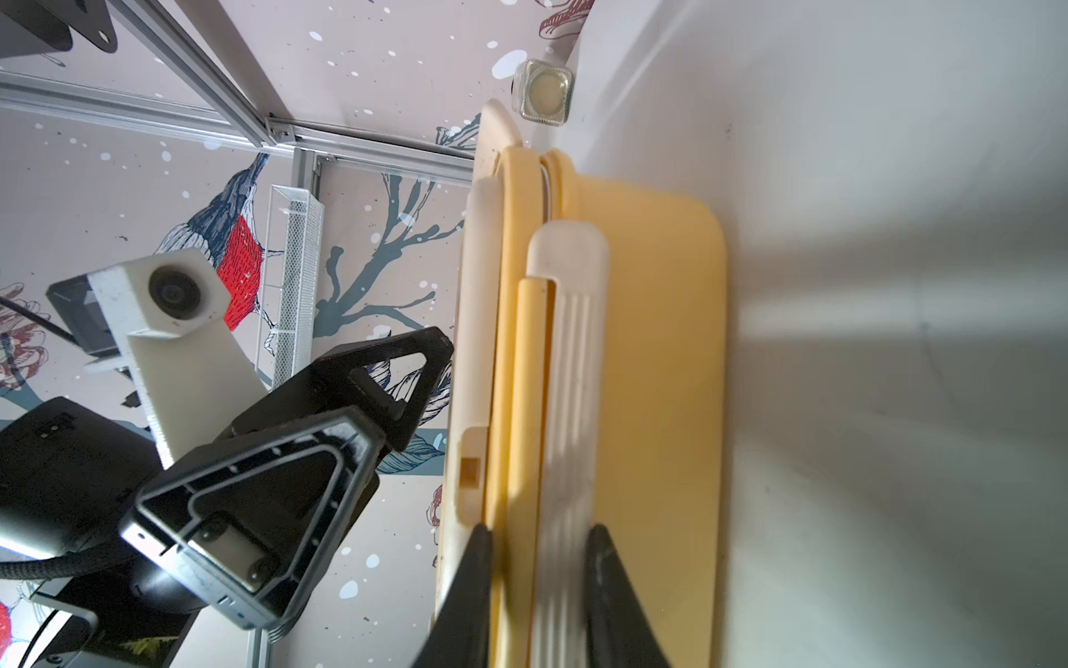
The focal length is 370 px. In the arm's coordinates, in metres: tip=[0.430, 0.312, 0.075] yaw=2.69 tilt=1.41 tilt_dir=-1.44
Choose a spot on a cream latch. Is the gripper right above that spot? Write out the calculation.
Cream latch: pixel (569, 405)
Spot straight below the gripper: (750, 547)
Error right in the picture ≈ 0.030 m (measured in the arm's xy plane; from this camera angle, the point appears left of the landing spot)
Error up in the picture ≈ 0.025 m
Picture right, in the arm's axes = (cos(yaw), sin(yaw)) = (cos(2.69), sin(2.69)) = (-0.900, 0.436)
Picture up, in the arm's axes = (-sin(yaw), cos(yaw)) = (-0.436, -0.900)
Move = error right · picture right + error up · picture up = 0.030 · (-0.900, 0.436) + 0.025 · (-0.436, -0.900) = (-0.038, -0.009) m
New position = tip + move = (0.430, 0.312) + (-0.038, -0.009) = (0.392, 0.303) m
Length of the move = √((-0.038)² + (-0.009)²) = 0.039 m
Lined up (within 0.02 m)? 0.039 ≥ 0.02, so no
